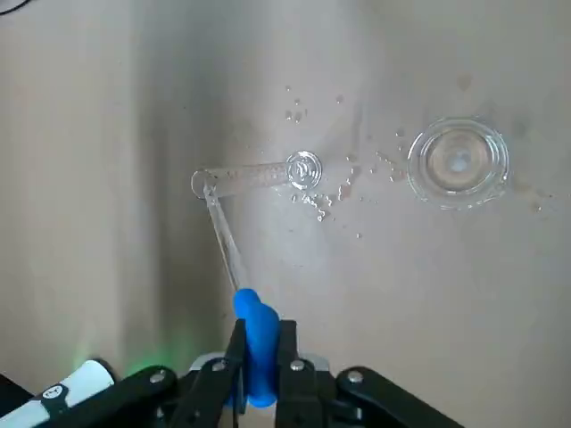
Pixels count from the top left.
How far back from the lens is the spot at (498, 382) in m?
0.465 meters.
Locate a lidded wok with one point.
Lidded wok not found.
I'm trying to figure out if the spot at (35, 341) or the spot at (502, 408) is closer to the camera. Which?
The spot at (502, 408).
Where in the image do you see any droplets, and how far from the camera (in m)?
(340, 192), 0.522 meters
